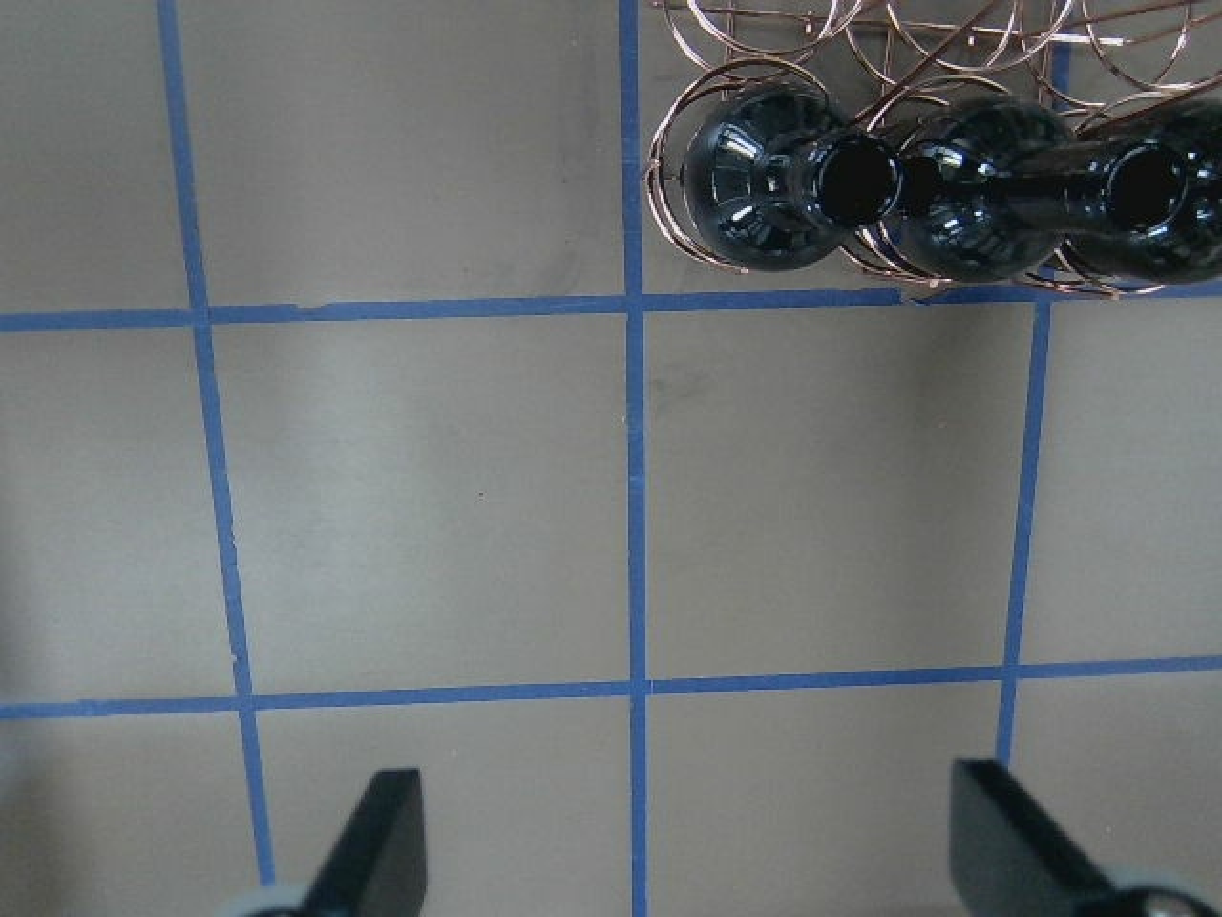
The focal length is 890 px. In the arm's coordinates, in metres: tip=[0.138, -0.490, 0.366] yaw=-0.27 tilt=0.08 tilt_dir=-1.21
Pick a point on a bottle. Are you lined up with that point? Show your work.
Bottle: pixel (783, 180)
Spot straight below the gripper: (612, 458)
Error right in the image ≈ 0.055 m
Error up in the image ≈ 0.127 m
Image right, in the arm's axes = (cos(yaw), sin(yaw)) = (cos(-0.27), sin(-0.27)) = (0.964, -0.267)
Image up, in the arm's axes = (-sin(yaw), cos(yaw)) = (0.267, 0.964)
Move = error right · image right + error up · image up = 0.055 · (0.964, -0.267) + 0.127 · (0.267, 0.964) = (0.087, 0.108) m
Target = tip + move = (0.138, -0.490) + (0.087, 0.108) = (0.225, -0.382) m
Distance to move = √(0.087² + 0.108²) = 0.139 m
Lined up (within 0.02 m)? 0.139 ≥ 0.02, so no
